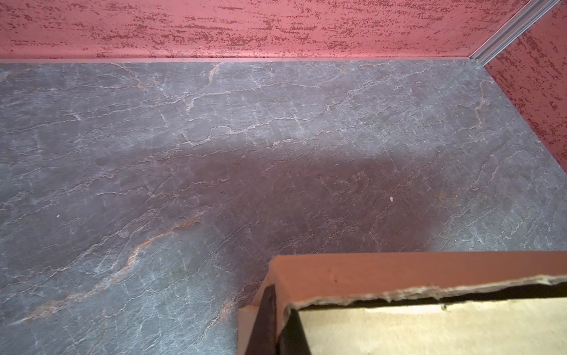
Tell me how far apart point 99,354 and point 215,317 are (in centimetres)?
10.3

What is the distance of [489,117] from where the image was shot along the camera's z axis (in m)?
0.485

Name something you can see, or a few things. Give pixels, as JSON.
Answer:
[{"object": "paper box", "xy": [403, 271]}]

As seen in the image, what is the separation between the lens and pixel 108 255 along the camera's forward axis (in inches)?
8.68

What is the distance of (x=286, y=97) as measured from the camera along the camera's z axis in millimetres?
367

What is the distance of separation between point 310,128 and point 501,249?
35.4cm

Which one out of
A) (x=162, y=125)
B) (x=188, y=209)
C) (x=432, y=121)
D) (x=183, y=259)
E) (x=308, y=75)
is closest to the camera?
(x=183, y=259)

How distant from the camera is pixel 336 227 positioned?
296 mm

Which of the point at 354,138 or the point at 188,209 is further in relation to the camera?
the point at 354,138

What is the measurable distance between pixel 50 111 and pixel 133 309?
10.18 inches

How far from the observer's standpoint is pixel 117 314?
8.06 inches

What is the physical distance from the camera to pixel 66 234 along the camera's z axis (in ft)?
0.718

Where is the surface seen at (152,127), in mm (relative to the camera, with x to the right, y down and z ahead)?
(-181, -65, 288)

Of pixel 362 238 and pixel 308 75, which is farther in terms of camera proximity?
pixel 308 75

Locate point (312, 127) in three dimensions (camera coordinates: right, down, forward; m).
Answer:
(0.047, -0.078, 0.355)

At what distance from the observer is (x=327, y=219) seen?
297 mm

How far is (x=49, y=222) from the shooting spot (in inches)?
8.62

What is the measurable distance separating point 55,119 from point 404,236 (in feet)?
1.620
